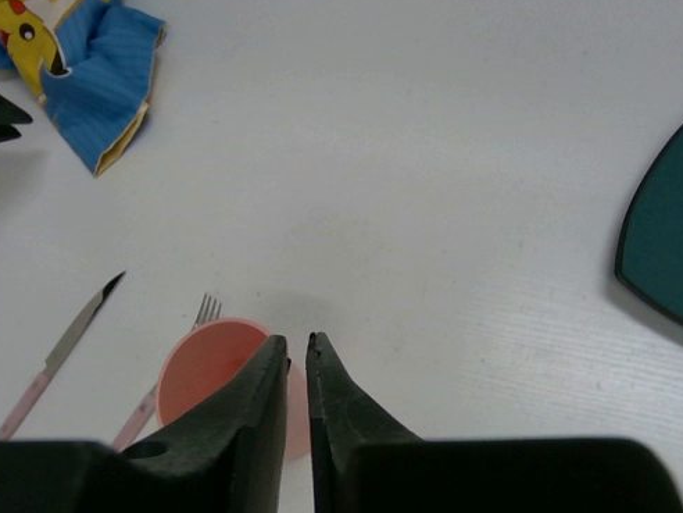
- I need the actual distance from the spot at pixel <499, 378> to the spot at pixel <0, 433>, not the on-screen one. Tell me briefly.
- Approximately 44.4 centimetres.
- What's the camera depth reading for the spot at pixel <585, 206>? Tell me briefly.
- Looks like 44.5 centimetres.
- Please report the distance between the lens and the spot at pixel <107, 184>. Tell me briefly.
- Depth: 58.1 centimetres.
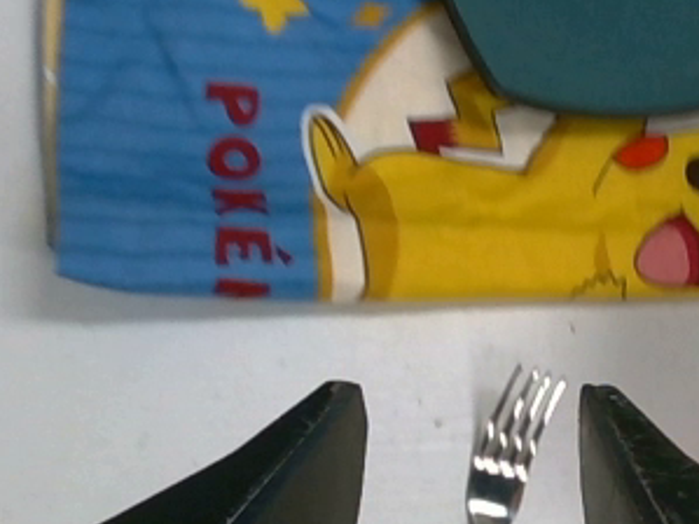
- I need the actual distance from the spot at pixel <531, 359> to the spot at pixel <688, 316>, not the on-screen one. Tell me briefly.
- Approximately 8.2 centimetres.
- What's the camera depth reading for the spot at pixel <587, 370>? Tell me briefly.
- Looks like 38.2 centimetres.
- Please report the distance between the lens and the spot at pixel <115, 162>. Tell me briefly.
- Depth: 34.2 centimetres.
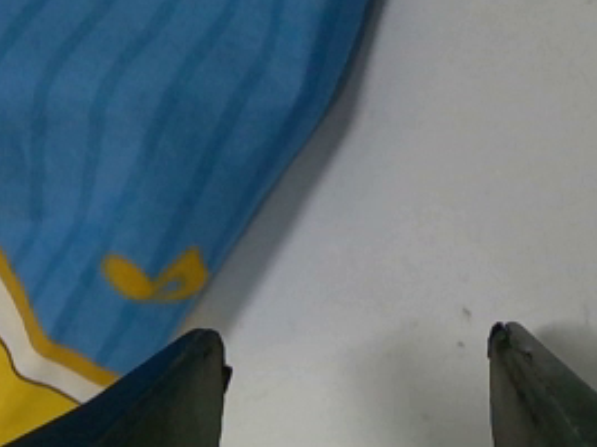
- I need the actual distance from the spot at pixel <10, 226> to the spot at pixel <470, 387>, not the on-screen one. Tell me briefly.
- Approximately 11.5 centimetres.
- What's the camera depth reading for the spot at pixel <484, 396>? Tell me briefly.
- Looks like 16.6 centimetres.
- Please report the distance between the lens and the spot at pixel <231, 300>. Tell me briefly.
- Depth: 21.8 centimetres.
